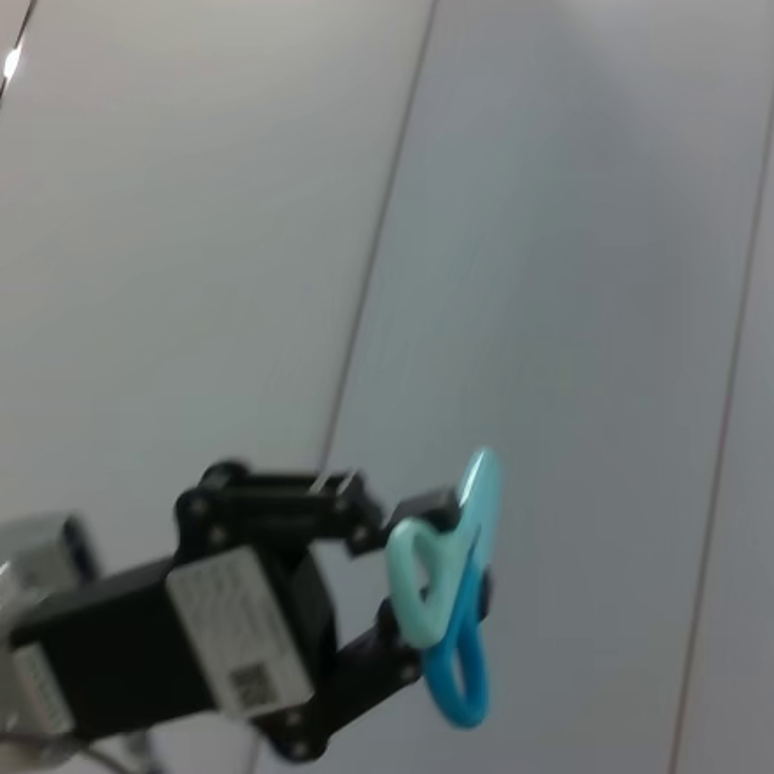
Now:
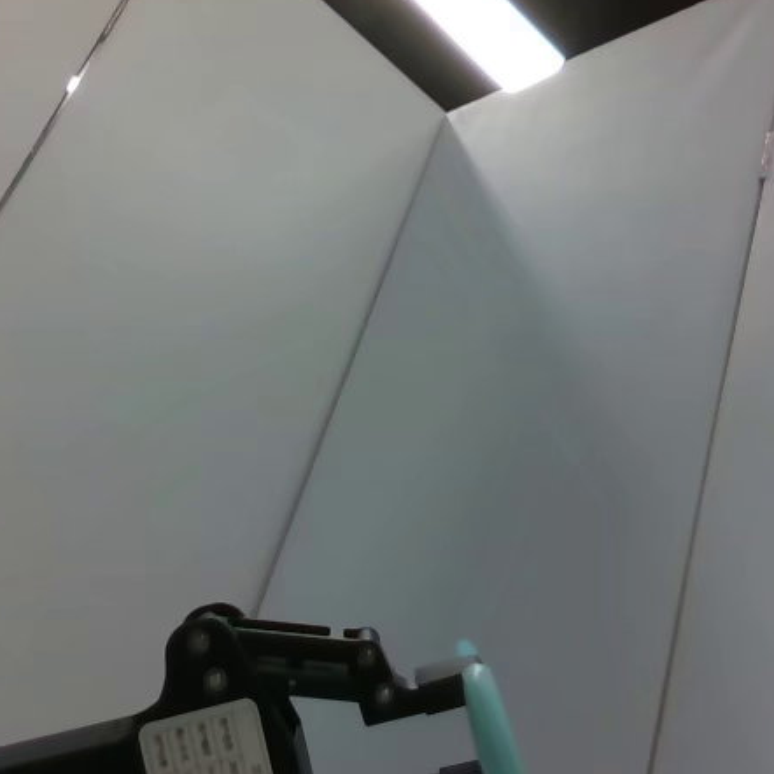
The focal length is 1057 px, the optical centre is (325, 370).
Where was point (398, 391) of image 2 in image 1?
[449, 162]
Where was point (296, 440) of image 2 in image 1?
[355, 227]
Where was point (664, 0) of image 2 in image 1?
out of view
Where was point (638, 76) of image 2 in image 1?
out of view
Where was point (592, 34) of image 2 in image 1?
out of view
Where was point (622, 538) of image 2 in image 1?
[676, 283]
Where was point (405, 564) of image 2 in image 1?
[470, 336]
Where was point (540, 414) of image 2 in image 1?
[590, 167]
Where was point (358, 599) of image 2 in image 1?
[429, 375]
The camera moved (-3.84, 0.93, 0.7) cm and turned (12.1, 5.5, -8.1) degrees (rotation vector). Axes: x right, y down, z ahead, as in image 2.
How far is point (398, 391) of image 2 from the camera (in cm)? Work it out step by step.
Same point in image 1: (449, 162)
Lens distortion: small
Corrected for the turn = (449, 162) rotated by (-12.1, -5.5, 8.1) degrees = (357, 400)
Shift in x = 357 - 398 = -41 px
Pixels from centre = 357 - 325 = 32 px
Depth = (focal length * move right - pixels from centre * move ahead) / shift = (1057 * (-3.84) - 32 * 0.7) / (-41) = (-4058.88 - 22.4) / (-41) = -4081.28 / (-41) = 99.5 cm
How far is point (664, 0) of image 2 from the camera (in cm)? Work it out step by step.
Same point in image 1: out of view, so can't triangulate
Depth by eye: about 323.0 cm
